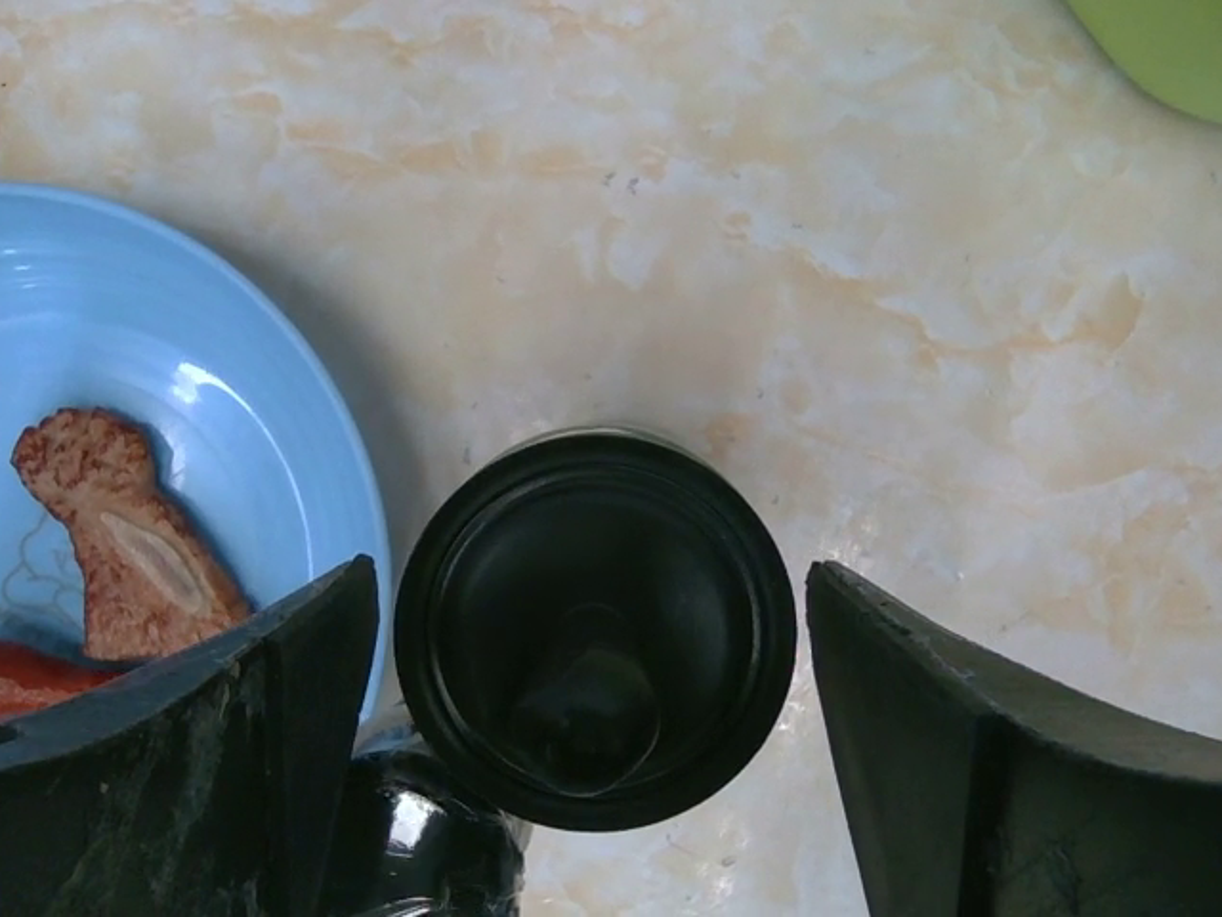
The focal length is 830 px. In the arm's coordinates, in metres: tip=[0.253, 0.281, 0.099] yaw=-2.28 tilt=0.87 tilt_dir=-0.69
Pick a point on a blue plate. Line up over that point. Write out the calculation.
Blue plate: at (8, 300)
Going straight down, the gripper lands at: (591, 578)
Offset right in the picture ≈ -0.160 m
Offset up in the picture ≈ 0.064 m
Picture right, in the arm's axes = (cos(yaw), sin(yaw)) = (cos(-2.28), sin(-2.28)) = (-0.651, -0.759)
Picture up, in the arm's axes = (-sin(yaw), cos(yaw)) = (0.759, -0.651)
Move = offset right × picture right + offset up × picture up = -0.160 × (-0.651, -0.759) + 0.064 × (0.759, -0.651) = (0.153, 0.080) m
Target = tip + move = (0.253, 0.281) + (0.153, 0.080) = (0.406, 0.361) m
Distance to move = √(0.153² + 0.080²) = 0.173 m
Lined up before the move (within 0.02 m)? 0.173 ≥ 0.02, so no
